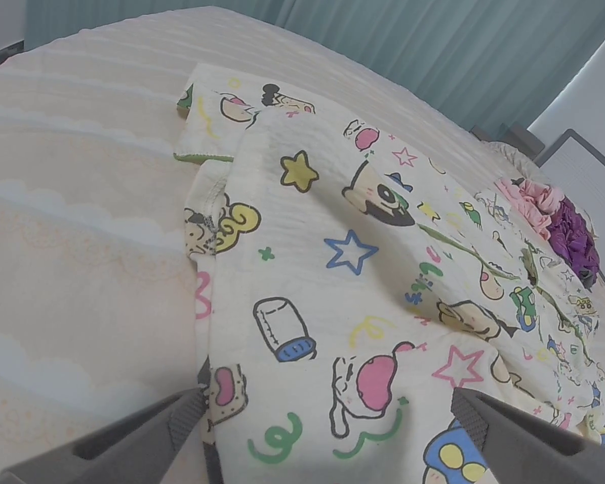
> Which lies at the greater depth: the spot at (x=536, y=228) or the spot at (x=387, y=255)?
the spot at (x=536, y=228)
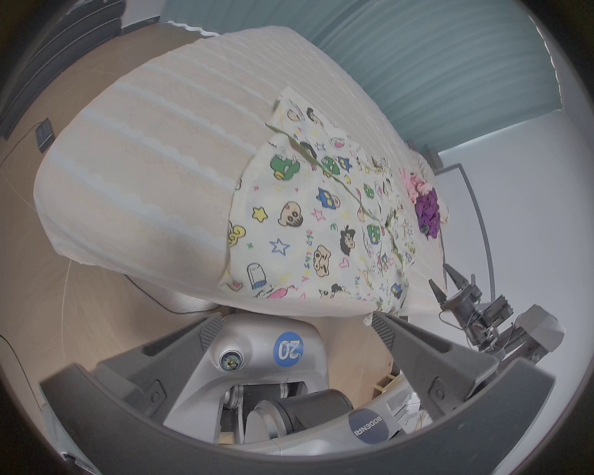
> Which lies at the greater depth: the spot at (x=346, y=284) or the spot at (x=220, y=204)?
the spot at (x=346, y=284)
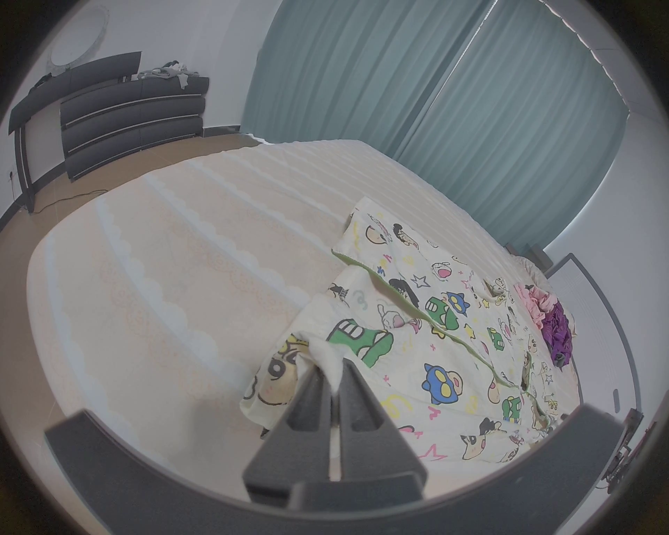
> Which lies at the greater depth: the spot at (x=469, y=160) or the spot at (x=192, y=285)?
the spot at (x=469, y=160)
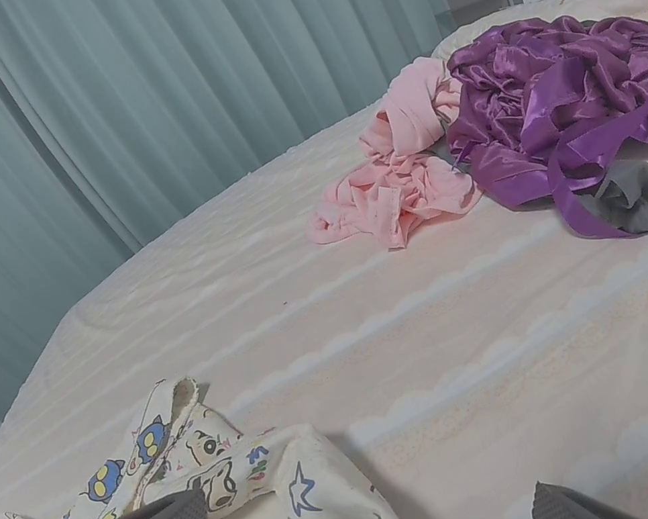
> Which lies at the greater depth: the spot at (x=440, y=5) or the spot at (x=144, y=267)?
the spot at (x=440, y=5)
